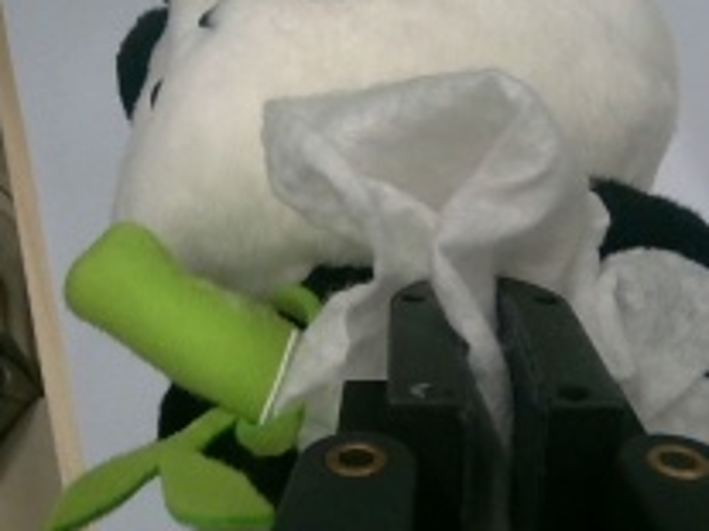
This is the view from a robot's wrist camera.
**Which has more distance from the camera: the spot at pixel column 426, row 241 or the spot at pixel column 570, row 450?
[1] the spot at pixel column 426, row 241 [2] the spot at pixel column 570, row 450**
1

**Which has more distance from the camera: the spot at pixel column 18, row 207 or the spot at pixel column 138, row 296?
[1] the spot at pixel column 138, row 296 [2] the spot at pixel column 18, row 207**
2

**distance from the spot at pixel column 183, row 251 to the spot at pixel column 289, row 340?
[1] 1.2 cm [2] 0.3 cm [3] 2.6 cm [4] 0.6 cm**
3

